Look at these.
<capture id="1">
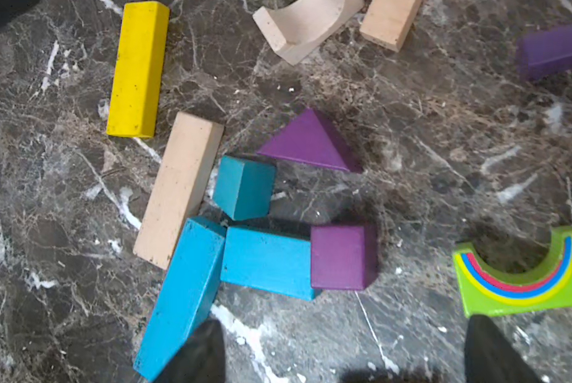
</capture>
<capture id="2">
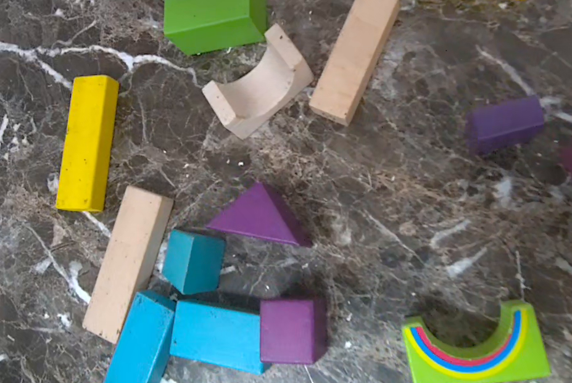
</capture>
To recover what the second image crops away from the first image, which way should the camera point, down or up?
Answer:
down
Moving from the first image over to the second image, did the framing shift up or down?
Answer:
up
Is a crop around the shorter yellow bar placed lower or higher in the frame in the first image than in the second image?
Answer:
higher
